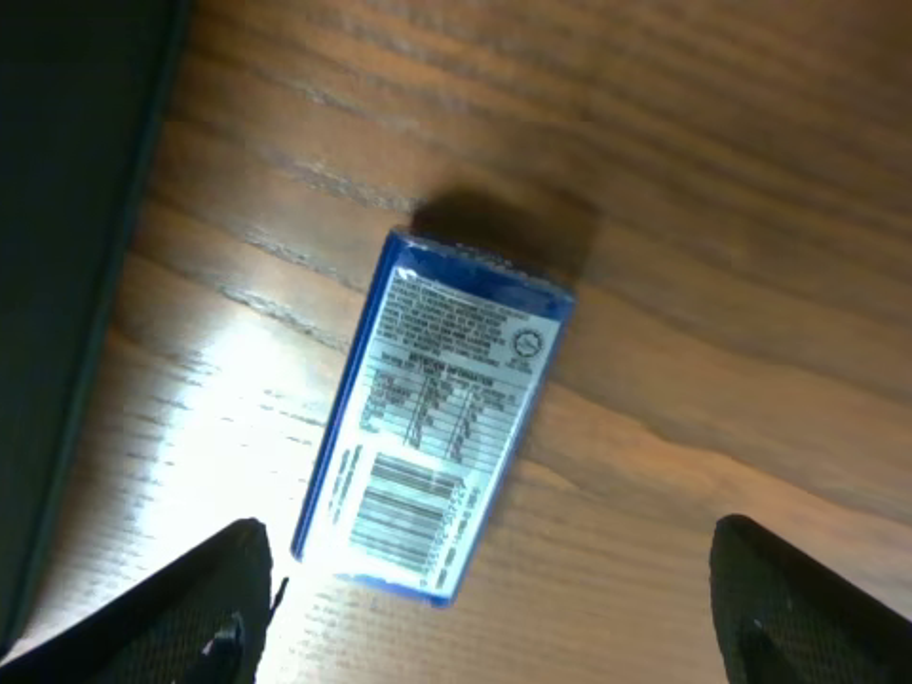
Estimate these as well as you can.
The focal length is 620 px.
Q: Determine the displacement, expressed in the gripper frame, that brings the fingertips to the small blue rectangular packet near (434, 428). Measure in m. Answer in JSON. Count right and down and forward as positive.
A: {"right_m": -0.010, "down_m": -0.002, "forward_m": 0.035}
